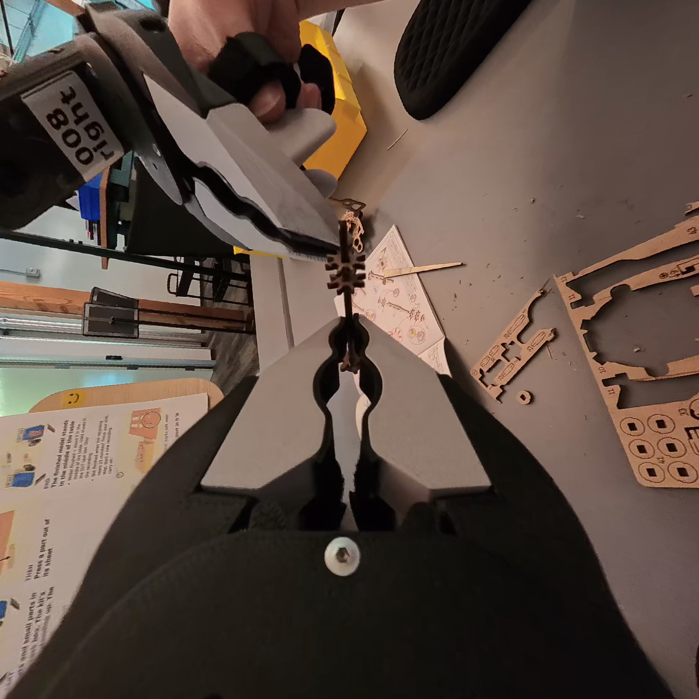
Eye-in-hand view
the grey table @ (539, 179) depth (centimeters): 22.4
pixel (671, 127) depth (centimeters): 16.7
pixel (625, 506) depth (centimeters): 17.3
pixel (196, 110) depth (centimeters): 10.5
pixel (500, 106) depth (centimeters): 25.3
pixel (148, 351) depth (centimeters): 384.0
